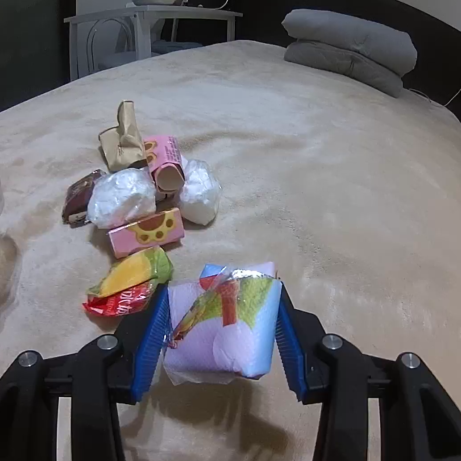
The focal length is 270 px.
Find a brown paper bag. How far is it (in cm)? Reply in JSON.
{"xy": [123, 138], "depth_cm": 29.4}
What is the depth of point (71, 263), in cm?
21.2
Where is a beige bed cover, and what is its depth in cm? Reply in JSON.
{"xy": [355, 178], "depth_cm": 34.5}
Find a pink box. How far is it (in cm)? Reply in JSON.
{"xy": [147, 234], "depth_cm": 21.1}
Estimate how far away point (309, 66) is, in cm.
111.4
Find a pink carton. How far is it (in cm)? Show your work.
Location: (165, 162)
Opposite edges: (149, 169), (181, 162)
Apparent size = √((181 - 149)² + (169 - 162)²) = 33 px
Actual size ≈ 2.9 cm
Depth = focal length · actual size / apparent size = 270 · 2.9 / 33 = 23.7 cm
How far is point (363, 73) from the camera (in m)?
1.022
